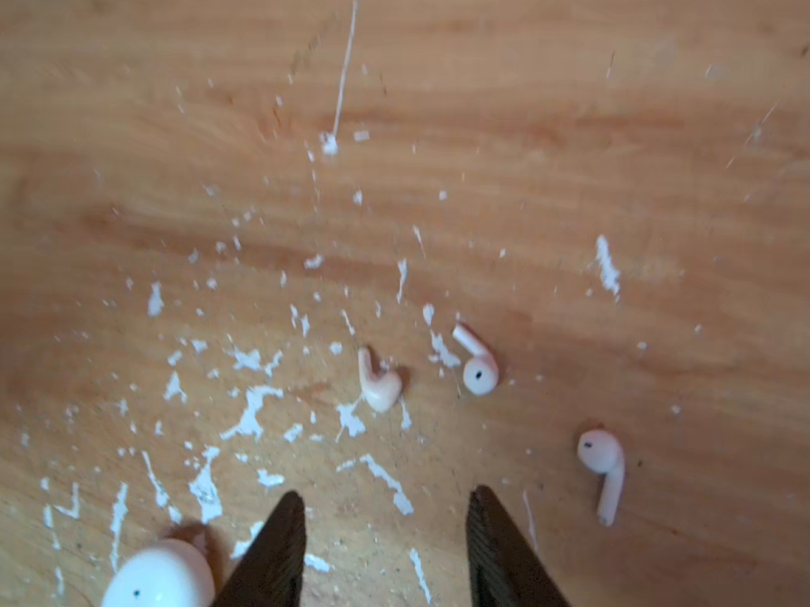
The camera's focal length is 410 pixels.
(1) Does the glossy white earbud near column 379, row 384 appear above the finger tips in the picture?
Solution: Yes
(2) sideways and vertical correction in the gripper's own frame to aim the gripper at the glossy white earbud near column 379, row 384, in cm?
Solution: left by 0.2, then down by 4.6
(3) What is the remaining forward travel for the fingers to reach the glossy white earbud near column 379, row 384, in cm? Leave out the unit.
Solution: 9.3
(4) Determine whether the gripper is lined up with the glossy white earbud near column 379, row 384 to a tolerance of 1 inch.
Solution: No
